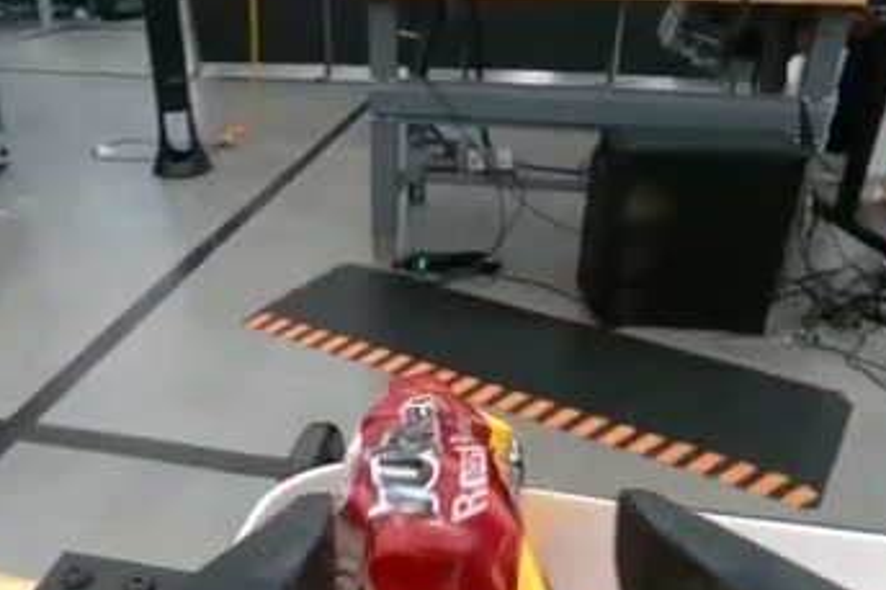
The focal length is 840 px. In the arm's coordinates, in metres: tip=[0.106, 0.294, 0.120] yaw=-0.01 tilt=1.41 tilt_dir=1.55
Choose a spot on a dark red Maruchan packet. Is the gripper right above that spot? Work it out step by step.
Dark red Maruchan packet: pixel (431, 508)
Going straight down, the gripper lands at: (473, 535)
Gap right in the picture ≈ -0.006 m
Gap up in the picture ≈ -0.006 m, ignoring height (the point only appears above the landing spot because of the viewpoint)
Picture right, in the arm's axes = (cos(yaw), sin(yaw)) = (cos(-0.01), sin(-0.01)) = (1.000, -0.010)
Picture up, in the arm's axes = (-sin(yaw), cos(yaw)) = (0.010, 1.000)
Move = gap right * picture right + gap up * picture up = -0.006 * (1.000, -0.010) + (-0.006) * (0.010, 1.000) = (-0.006, -0.006) m
Target = tip + move = (0.106, 0.294) + (-0.006, -0.006) = (0.100, 0.288) m
Distance to move = sqrt((-0.006)^2 + (-0.006)^2) = 0.008 m
Lined up (within 0.02 m)? 0.008 < 0.02, so yes
